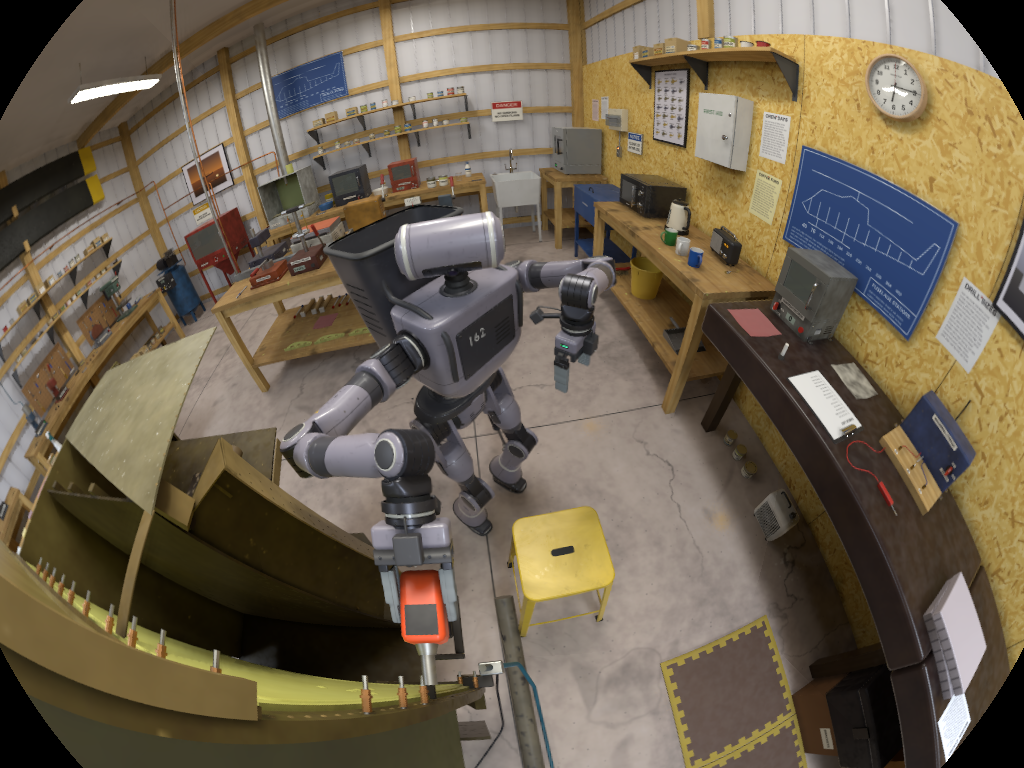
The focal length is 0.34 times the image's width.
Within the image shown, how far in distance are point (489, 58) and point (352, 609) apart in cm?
513.9

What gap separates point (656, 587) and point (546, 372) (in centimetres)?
157.4

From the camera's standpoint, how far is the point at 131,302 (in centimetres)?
285.2

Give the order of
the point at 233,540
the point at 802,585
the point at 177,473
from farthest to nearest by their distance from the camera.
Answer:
the point at 802,585
the point at 177,473
the point at 233,540

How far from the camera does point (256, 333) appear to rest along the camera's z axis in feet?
10.698

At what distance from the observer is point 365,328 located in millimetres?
2484

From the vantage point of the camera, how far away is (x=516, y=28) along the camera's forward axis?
8.680 feet

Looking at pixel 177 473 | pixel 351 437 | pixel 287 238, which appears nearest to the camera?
pixel 351 437

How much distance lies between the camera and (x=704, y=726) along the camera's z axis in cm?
79.3

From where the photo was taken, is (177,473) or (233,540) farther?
(177,473)

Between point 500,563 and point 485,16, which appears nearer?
point 500,563

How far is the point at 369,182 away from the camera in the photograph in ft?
11.973

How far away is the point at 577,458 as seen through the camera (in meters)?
1.917

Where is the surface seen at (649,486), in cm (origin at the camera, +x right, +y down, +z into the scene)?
(75.1, 56.0, 174.1)

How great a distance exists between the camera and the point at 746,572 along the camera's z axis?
129.7 cm

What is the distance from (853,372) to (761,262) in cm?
91.4

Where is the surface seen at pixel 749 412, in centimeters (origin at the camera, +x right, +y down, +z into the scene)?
(159.4, 19.1, 195.0)

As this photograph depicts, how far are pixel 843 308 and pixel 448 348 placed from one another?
167.6 centimetres

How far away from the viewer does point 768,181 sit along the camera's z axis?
132.7 centimetres

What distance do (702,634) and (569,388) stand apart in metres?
1.700

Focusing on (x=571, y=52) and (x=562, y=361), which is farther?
(x=571, y=52)

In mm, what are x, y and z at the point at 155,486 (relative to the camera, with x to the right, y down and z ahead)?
(-515, 148, 295)

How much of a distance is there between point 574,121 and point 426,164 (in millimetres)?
2027
